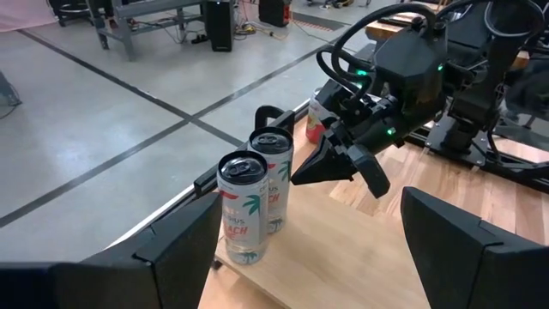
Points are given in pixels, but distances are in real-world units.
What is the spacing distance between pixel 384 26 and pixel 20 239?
7.446 ft

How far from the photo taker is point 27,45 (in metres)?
3.429

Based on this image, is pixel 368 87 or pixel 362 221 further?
pixel 362 221

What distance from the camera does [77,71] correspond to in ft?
9.656

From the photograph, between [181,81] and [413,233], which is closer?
[413,233]

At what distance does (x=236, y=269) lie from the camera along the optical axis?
381 mm

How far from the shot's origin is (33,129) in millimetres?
2116

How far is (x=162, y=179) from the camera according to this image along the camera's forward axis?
1.761 meters

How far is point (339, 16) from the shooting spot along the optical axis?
5033 mm

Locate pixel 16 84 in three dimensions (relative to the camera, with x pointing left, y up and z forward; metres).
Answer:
(2.502, 0.696, 2.652)

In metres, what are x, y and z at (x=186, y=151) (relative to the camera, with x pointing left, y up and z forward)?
(0.644, 0.038, 1.996)

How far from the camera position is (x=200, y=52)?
3.486 metres

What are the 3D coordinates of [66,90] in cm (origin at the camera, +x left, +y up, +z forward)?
(199.7, 63.0, 261.6)

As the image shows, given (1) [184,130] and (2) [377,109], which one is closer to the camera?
(2) [377,109]

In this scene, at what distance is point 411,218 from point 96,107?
9.338 feet

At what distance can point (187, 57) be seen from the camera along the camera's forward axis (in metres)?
3.348

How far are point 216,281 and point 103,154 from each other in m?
1.890

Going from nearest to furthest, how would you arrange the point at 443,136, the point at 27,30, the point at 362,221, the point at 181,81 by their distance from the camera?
the point at 362,221 → the point at 443,136 → the point at 181,81 → the point at 27,30

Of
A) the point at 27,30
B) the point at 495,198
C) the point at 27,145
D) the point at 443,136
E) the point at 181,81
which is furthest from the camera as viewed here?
the point at 27,30

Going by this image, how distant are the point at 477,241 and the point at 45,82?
358.9 centimetres

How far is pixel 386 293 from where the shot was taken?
364 mm

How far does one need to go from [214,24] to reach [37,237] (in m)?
2.894

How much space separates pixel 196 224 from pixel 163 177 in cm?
184.5
